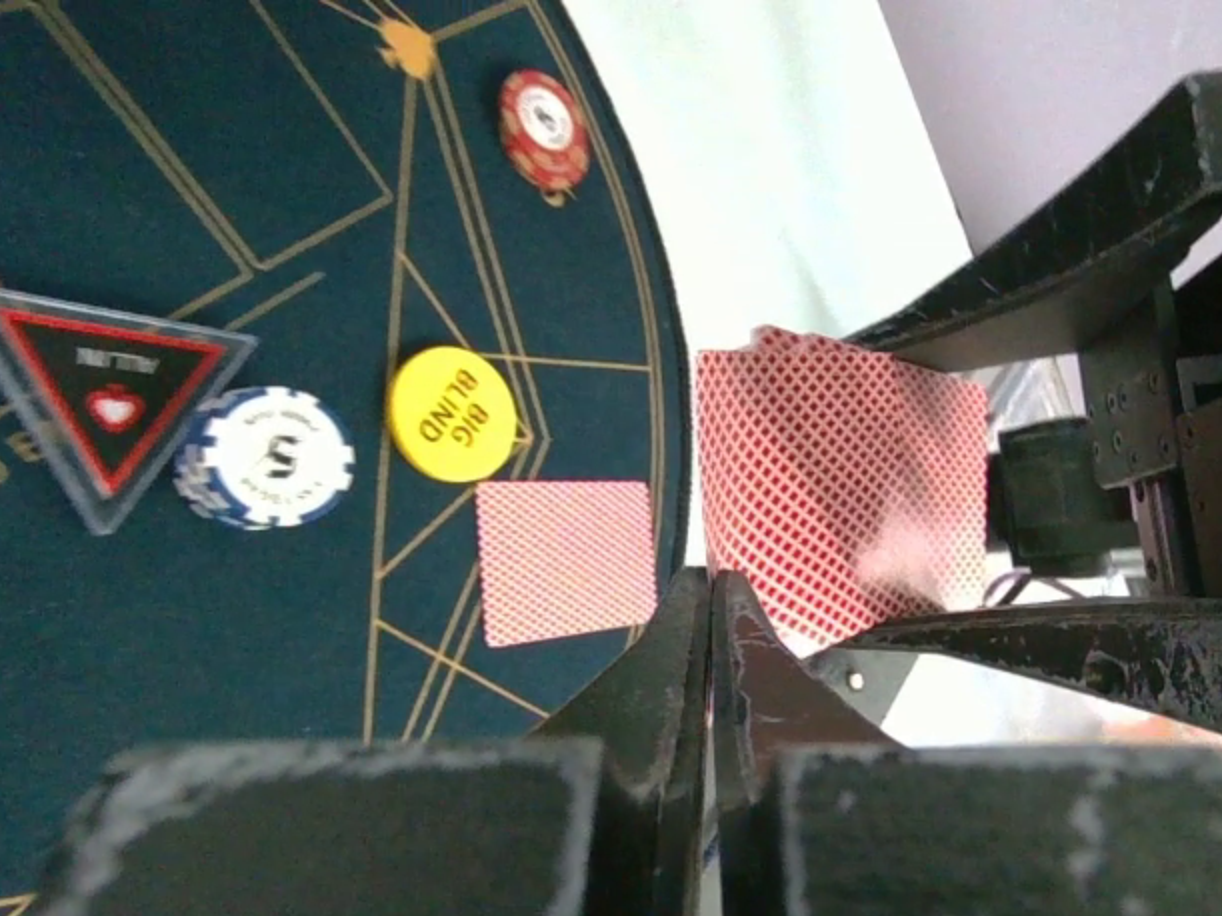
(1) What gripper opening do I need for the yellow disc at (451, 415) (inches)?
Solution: 2.0
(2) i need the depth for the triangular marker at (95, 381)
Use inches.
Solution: 9.2
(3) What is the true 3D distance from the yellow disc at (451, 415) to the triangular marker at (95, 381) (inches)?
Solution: 4.3
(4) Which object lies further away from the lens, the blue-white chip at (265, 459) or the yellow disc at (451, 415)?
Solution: yellow disc
